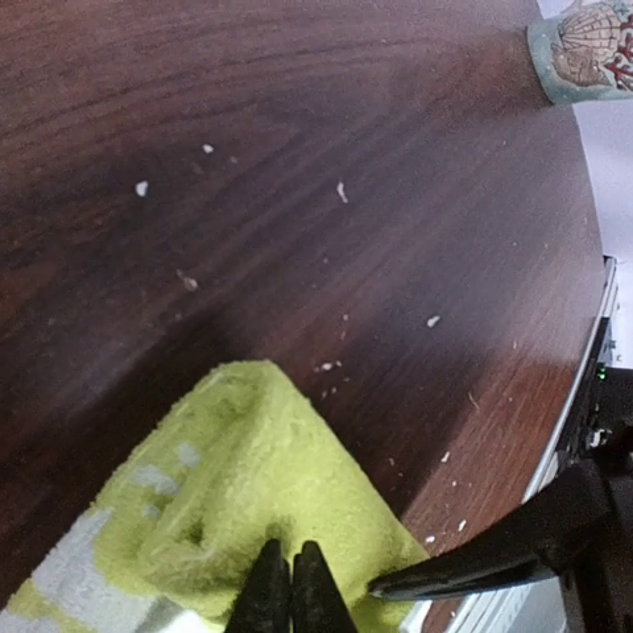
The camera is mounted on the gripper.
Operator: To end up at the cup near (613, 49), should the towel near (241, 468) be nudged left or right?
Robot: right
Operator: Toward the towel near (241, 468) in the image: is the cup near (613, 49) moved up or down?
Robot: down
Operator: depth check: moving the towel near (241, 468) to the cup near (613, 49), does it go closer to the camera or farther from it?
Robot: farther
